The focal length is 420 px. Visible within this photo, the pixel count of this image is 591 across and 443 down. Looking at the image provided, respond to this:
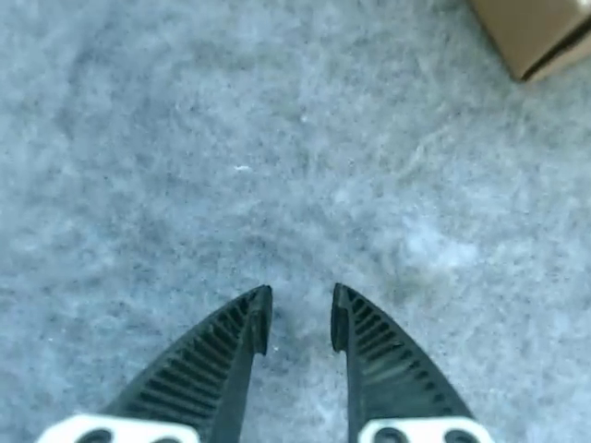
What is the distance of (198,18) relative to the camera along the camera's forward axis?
15.2 cm

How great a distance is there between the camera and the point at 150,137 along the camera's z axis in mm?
145

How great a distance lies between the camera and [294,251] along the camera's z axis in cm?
14.1

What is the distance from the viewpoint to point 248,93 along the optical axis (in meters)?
0.148

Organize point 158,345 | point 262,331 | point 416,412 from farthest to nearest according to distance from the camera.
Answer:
point 158,345, point 262,331, point 416,412

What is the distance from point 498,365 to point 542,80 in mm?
100

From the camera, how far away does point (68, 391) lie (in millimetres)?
134

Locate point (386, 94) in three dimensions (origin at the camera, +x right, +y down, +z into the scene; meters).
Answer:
(0.028, -0.045, 0.148)

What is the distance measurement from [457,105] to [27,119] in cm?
15.1

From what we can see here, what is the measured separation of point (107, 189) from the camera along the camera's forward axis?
143mm

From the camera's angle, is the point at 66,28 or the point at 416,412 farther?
the point at 66,28

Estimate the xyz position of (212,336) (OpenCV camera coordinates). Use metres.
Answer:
(-0.023, 0.028, 0.103)

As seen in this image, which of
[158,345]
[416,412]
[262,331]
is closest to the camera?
[416,412]

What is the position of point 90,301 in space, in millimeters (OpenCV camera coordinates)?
(-71, 26, 138)

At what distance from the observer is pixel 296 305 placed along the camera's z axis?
138 mm

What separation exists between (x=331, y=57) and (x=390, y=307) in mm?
90

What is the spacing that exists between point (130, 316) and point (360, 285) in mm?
76

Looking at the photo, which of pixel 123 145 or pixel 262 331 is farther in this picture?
pixel 123 145

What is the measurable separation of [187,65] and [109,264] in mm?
75

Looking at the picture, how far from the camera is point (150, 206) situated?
0.142m

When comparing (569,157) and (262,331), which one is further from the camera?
(569,157)

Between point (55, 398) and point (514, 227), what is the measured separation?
6.35 inches

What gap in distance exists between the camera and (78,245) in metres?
0.140
